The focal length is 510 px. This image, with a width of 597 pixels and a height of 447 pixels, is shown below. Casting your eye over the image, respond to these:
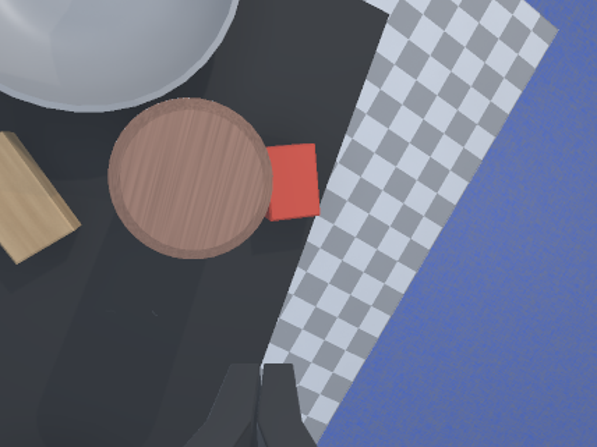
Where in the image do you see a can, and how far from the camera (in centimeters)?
(190, 178), 16.7 centimeters

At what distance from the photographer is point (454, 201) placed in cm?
33.8

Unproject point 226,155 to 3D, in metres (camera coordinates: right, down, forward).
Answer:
(-0.023, -0.022, 0.168)

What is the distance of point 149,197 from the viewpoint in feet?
0.540

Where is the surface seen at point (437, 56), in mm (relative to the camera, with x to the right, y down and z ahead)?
(86, -103, 320)

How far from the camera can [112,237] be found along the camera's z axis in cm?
29.3

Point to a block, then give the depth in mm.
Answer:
[293,183], 285 mm

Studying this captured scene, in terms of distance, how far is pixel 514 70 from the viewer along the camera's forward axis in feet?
1.094

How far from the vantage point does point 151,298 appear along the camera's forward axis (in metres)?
0.303

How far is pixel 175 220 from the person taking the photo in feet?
0.549

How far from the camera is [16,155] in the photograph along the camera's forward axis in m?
0.257

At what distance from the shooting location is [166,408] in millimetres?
315
